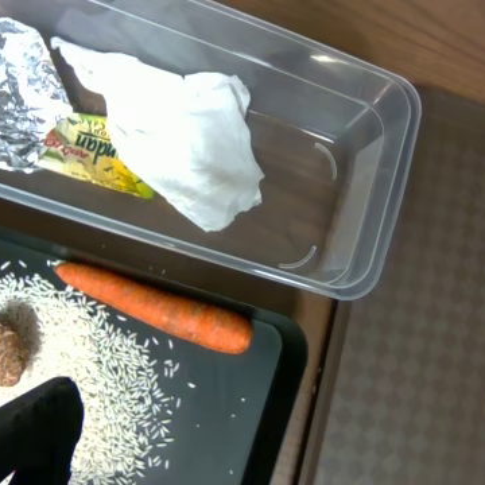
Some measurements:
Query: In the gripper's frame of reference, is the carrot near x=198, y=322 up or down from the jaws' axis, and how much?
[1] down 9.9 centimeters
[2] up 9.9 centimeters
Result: [1] down 9.9 centimeters
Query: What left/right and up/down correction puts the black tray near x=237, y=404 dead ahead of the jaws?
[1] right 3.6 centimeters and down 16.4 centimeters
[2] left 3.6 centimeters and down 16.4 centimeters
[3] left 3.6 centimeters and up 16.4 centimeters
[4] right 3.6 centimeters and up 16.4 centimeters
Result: [2] left 3.6 centimeters and down 16.4 centimeters
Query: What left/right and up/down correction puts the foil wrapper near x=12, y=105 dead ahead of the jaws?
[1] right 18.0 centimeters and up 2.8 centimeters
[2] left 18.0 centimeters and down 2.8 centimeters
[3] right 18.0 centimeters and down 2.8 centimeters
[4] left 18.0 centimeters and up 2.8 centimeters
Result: [4] left 18.0 centimeters and up 2.8 centimeters
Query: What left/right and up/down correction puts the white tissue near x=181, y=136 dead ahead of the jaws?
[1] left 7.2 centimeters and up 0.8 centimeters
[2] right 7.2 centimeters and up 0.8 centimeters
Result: [1] left 7.2 centimeters and up 0.8 centimeters
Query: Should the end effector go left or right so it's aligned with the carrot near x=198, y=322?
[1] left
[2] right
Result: [1] left
